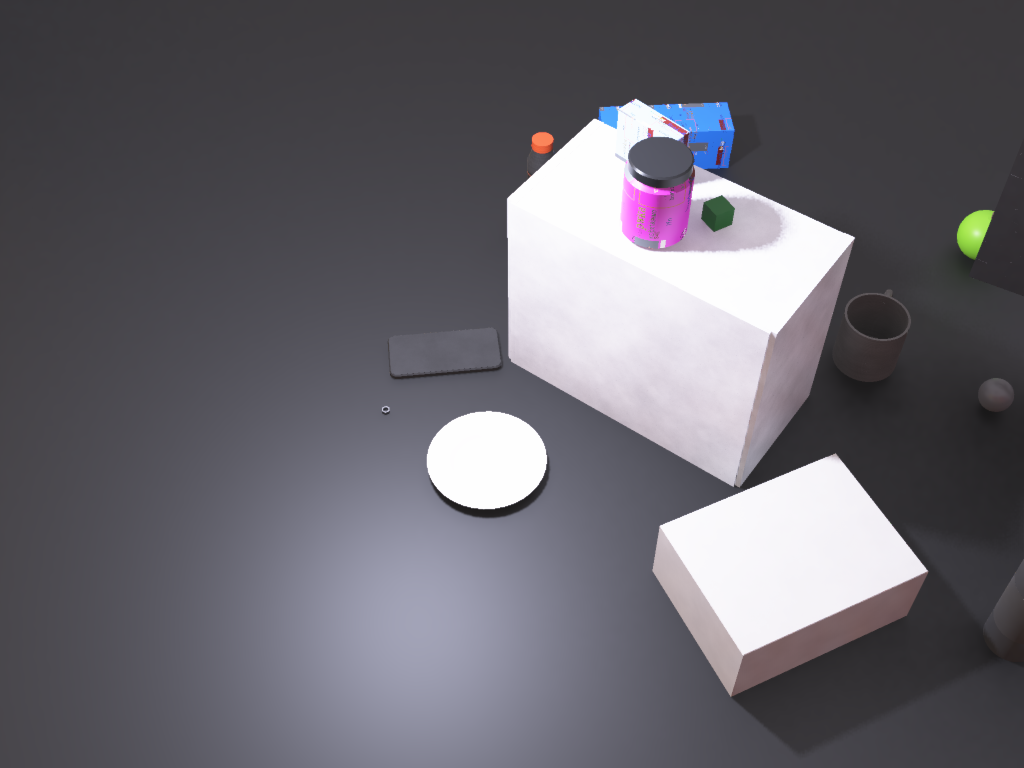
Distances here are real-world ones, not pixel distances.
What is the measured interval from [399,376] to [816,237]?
0.56 m

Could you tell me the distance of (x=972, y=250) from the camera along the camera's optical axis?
1.72 meters

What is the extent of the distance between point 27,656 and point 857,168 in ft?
4.36

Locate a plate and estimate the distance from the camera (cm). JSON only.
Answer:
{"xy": [486, 460], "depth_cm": 153.5}

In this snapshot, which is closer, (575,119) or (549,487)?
(549,487)

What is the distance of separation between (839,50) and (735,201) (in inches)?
30.92

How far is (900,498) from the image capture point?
1.50 meters

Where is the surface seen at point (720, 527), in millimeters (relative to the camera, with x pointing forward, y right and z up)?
(1362, 228, -157)

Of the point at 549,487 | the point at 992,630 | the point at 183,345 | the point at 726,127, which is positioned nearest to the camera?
the point at 992,630

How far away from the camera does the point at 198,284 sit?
5.683 ft

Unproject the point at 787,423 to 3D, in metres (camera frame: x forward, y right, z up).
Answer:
(1.572, 0.348, -0.050)

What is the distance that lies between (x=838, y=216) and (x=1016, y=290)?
0.32 m

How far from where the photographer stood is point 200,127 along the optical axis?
1.95 metres

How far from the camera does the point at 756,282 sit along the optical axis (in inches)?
52.86

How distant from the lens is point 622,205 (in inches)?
53.55

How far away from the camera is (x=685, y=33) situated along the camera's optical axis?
2.10m

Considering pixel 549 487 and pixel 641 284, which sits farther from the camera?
pixel 549 487

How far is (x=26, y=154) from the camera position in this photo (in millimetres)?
1908

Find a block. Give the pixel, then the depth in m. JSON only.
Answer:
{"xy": [717, 213], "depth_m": 1.375}
